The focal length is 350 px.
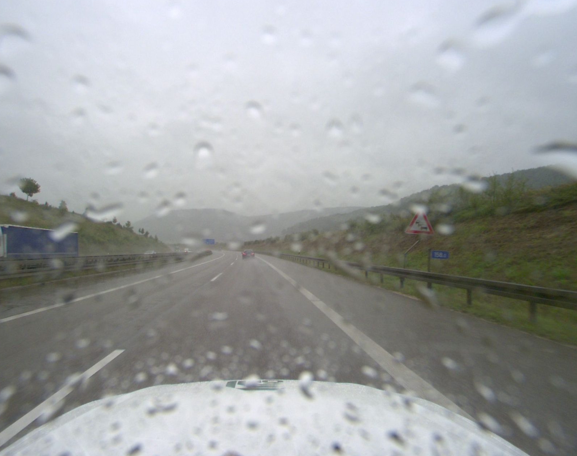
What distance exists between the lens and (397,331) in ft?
21.3

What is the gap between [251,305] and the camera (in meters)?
9.27

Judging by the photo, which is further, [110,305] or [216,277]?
[216,277]

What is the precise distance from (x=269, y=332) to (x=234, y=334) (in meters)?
0.64

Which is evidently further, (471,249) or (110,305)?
(471,249)

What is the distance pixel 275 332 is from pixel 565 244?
11672 millimetres

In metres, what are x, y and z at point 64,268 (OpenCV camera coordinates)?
(-12.47, 2.17, 17.95)

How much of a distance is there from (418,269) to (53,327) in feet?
34.6

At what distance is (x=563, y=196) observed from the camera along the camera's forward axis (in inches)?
657

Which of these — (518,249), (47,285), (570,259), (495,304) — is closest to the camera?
(495,304)

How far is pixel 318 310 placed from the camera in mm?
8700

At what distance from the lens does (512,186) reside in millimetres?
19854

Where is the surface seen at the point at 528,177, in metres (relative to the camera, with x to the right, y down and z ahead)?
(12.61, -2.63, 20.56)

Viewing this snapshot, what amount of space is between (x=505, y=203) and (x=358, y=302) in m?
14.6

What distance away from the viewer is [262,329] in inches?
256

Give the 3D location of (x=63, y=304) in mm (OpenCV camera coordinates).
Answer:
(-6747, 2229, 9607)

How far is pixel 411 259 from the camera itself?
38.4 feet

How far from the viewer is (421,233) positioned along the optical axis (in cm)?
1326

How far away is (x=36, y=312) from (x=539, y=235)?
17514mm

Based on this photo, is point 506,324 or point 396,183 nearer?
point 506,324

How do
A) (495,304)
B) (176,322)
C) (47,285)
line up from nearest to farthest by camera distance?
(176,322) → (495,304) → (47,285)

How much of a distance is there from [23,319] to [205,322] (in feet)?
14.6

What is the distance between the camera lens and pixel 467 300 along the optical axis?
10.8m
